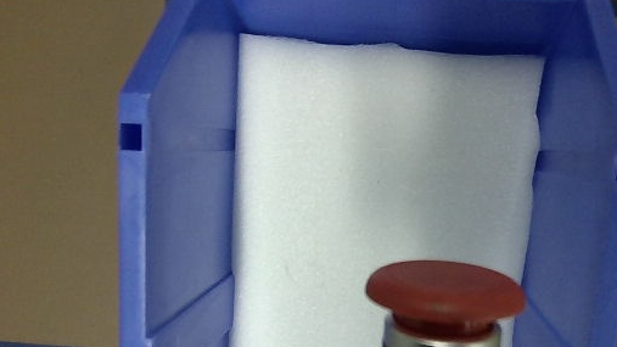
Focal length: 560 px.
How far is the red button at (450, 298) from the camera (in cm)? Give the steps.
Real span ~ 3.9 cm
Opposite edges: (366, 293), (525, 303)
Span in pixels = sqrt((525 - 366)**2 + (303 - 293)**2) = 159 px
Distance = focal length * real span / span in pixels = 560 * 3.9 / 159 = 13.7 cm
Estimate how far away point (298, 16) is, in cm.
29.6
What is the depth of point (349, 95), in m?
0.32
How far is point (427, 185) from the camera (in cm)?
32.3
